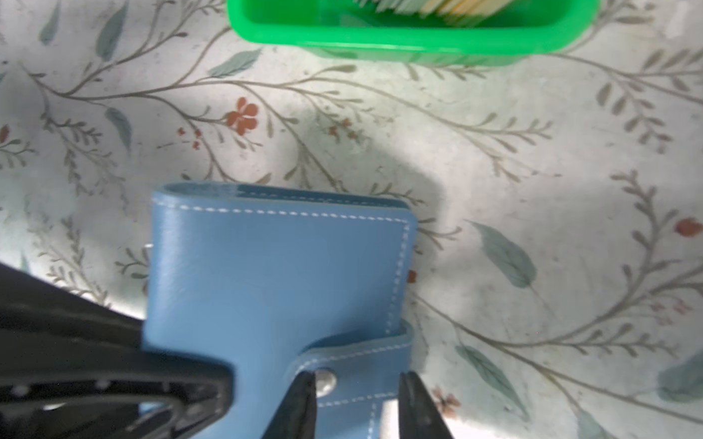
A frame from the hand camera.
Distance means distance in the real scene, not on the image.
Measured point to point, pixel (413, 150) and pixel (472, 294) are 5.3 cm apart.
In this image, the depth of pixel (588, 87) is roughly 10.4 cm.
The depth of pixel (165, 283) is 9.0 cm.
